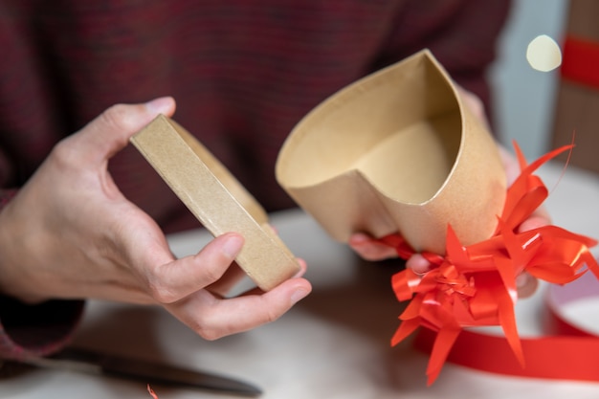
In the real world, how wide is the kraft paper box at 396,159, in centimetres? I'd estimate 11.1 cm.
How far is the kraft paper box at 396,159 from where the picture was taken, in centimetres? The camera is 58.0 cm from the kraft paper box at 396,159.
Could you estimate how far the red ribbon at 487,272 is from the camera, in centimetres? 49.9 cm, roughly.
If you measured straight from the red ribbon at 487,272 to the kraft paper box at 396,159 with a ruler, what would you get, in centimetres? That's roughly 10.3 cm.
